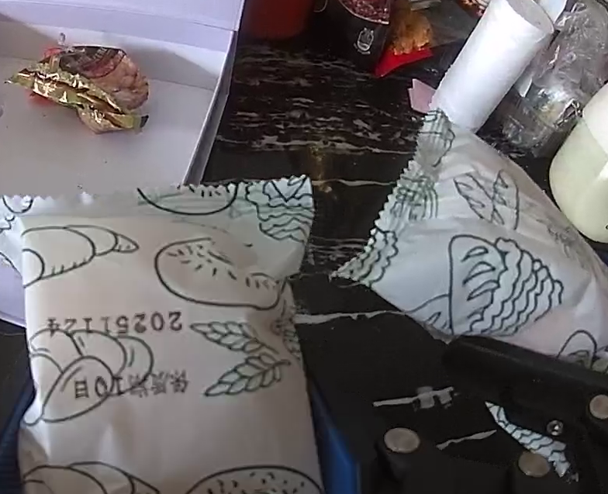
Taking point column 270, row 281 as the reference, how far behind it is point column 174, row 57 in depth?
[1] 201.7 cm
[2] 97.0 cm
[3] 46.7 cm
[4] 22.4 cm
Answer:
4
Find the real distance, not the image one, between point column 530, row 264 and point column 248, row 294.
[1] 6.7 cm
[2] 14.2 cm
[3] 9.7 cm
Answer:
1
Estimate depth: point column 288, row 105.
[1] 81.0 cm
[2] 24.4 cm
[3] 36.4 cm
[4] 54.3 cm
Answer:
3
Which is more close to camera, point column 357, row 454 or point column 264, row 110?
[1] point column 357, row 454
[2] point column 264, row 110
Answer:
1
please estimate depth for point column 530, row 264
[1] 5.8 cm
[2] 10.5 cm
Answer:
2
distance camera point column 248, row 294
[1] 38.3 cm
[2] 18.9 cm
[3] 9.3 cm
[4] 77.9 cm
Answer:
3
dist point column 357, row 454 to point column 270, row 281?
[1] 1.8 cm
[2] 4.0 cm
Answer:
2
